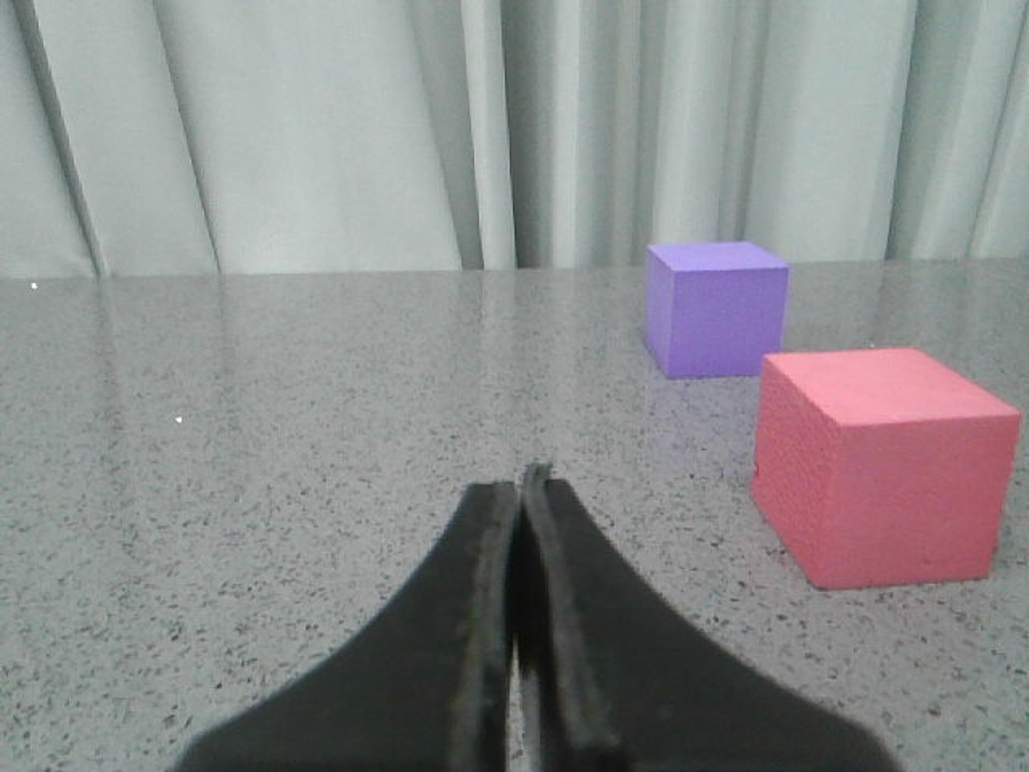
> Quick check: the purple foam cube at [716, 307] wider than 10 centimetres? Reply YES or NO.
NO
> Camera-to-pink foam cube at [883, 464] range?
24.1 centimetres
